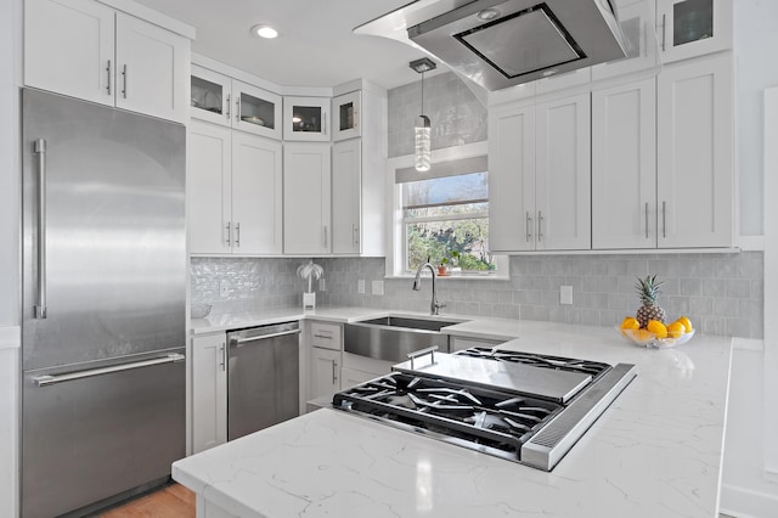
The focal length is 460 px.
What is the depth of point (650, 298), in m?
2.09
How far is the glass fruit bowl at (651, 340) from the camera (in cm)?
198.4
